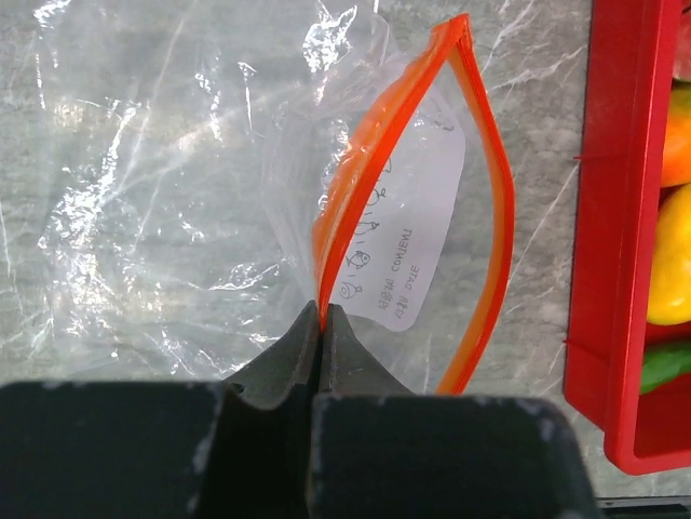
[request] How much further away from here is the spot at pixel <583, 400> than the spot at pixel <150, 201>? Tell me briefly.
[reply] Around 53 millimeters, I think.
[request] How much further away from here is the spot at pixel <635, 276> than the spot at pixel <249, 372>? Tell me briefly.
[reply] Around 177 millimeters, I think.
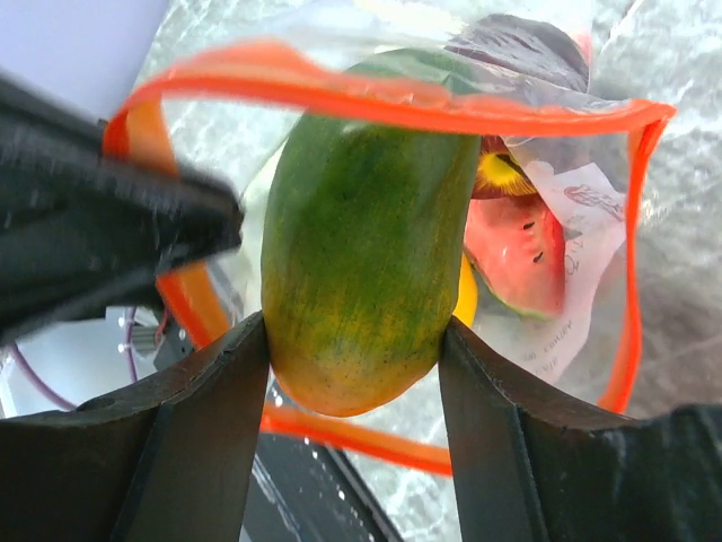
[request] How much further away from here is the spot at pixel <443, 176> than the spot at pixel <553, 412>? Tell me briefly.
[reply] Around 40 millimeters, I think.
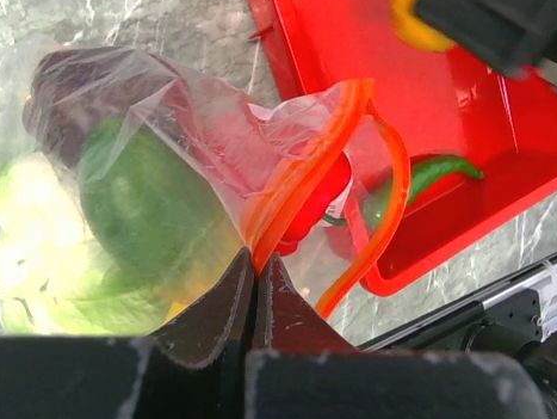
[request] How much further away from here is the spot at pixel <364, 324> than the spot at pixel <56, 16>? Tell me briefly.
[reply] Around 140 millimeters, I think.
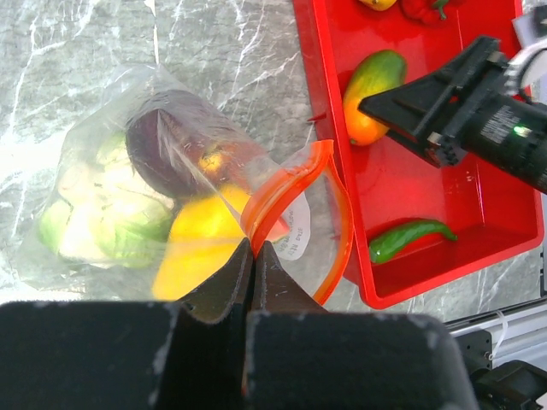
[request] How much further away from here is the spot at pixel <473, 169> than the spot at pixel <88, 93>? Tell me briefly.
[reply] Around 147 millimeters, I think.
